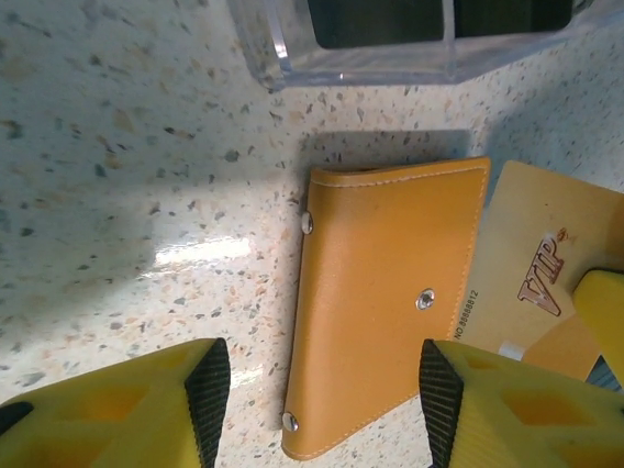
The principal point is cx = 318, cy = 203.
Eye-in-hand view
[request] camera frame (x right, y down, z forward): where is the beige credit card relative to the fingertip point, in m?
[reply] (0.084, -0.026, 0.060)
